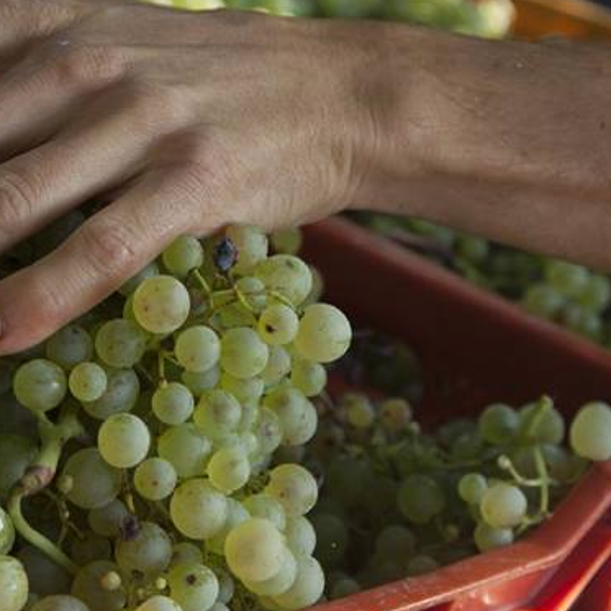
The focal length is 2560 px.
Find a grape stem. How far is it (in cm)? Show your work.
Position in the image: (41, 482)
Opposite edges: (38, 549), (53, 421)
Apparent size = sqrt((53 - 38)^2 + (549 - 421)^2) = 129 px
Actual size ≈ 3.3 cm
Distance from the camera = focal length * actual size / apparent size = 2560 * 3.3 / 129 = 65.5 cm
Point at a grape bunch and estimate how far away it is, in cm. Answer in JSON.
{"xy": [441, 480], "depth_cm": 75.6}
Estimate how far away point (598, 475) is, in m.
0.736
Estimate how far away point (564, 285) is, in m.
0.893
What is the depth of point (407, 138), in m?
0.752
